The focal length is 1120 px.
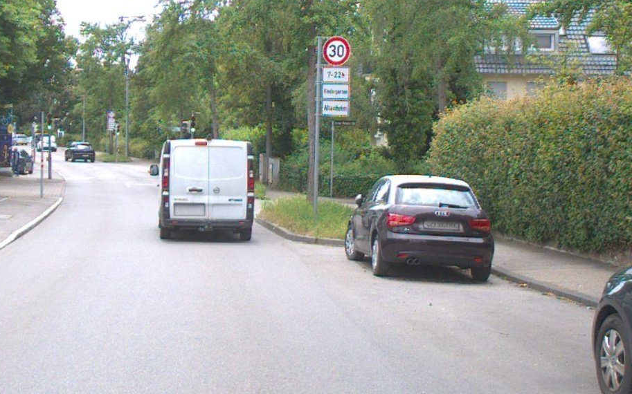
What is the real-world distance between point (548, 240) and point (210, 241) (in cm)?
635

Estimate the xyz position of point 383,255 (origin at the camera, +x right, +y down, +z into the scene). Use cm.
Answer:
(95, 79, 1596)

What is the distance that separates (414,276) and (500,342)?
6.21 m

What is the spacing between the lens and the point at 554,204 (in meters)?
19.5

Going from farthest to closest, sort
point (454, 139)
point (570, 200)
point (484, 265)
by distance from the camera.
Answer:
point (454, 139) > point (570, 200) > point (484, 265)

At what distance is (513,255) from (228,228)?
18.3 ft

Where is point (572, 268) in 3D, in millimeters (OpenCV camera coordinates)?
(3807, 1013, 17002)

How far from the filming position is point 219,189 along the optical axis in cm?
2120

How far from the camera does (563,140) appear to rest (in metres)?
18.9

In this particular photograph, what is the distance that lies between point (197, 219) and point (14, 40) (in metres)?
21.9

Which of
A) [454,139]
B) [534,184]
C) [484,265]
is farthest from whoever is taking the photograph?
[454,139]

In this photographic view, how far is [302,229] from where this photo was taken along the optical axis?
75.8 feet

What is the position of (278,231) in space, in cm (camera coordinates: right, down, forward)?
(-84, 72, 2500)

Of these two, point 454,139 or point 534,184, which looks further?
point 454,139

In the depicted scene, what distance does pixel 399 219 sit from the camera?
15.9 metres

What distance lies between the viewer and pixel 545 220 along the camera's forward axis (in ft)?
66.5

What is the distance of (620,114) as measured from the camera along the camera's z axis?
16.8 m

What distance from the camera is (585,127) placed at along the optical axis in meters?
17.8

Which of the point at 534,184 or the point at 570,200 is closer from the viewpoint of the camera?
the point at 570,200

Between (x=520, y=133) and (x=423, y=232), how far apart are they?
6175 mm

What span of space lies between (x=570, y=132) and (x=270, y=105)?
36059 mm

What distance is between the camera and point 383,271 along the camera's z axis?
16.0 meters
